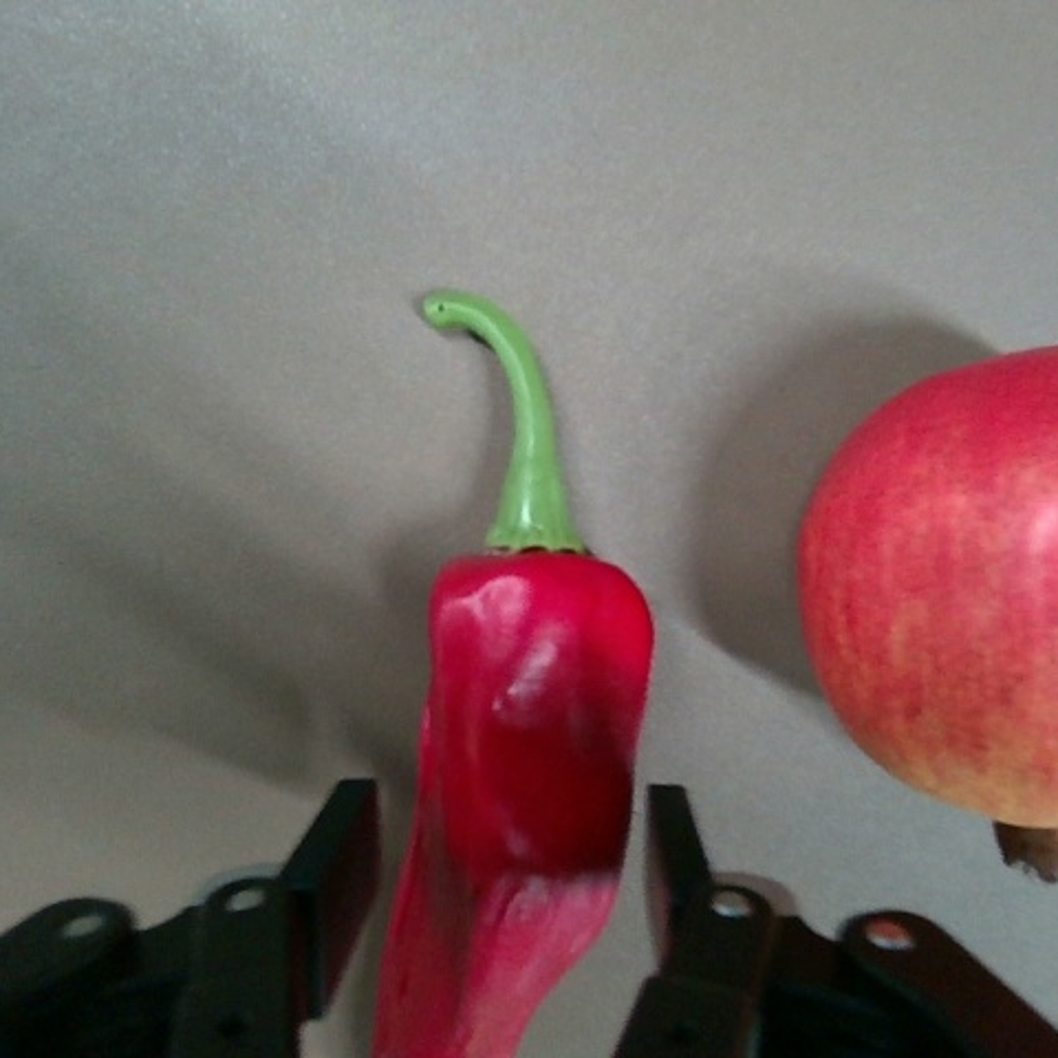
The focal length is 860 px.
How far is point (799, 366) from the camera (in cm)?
16.6
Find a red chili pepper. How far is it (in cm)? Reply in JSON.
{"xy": [525, 750], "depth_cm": 13.9}
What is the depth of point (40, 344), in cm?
15.3
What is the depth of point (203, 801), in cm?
17.3
